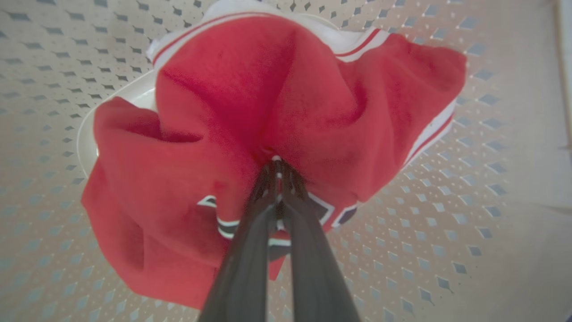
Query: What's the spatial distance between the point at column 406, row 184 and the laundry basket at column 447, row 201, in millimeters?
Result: 38 millimeters
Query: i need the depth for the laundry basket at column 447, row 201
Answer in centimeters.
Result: 15.4 centimeters
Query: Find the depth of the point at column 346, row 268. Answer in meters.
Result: 0.173 meters
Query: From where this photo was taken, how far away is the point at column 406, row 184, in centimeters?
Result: 19.0 centimeters
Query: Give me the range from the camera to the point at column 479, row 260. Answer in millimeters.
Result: 125 millimeters
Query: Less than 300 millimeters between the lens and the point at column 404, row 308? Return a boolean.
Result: true
